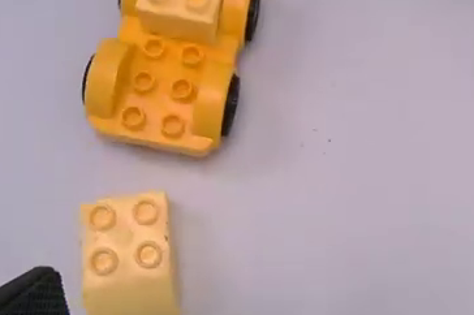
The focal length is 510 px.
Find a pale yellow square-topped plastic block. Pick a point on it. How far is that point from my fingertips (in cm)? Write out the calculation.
Where the fingertips would meet: pixel (310, 293), depth ~ 9.5 cm
Pale yellow square-topped plastic block: pixel (129, 285), depth ~ 18.3 cm
Ahead = object depth - fingertip depth = 18.3 - 9.5 = 8.8 cm
Right of the fingertips ~ -6.4 cm
Down from the fingertips ~ 3.0 cm
Distance = sqrt(ahead**2 + right**2 + down**2) = sqrt(8.8**2 + (-6.4)**2 + 3.0**2) = 11.3 cm
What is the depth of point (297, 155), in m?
0.231
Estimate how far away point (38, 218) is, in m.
0.206
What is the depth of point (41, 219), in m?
0.206
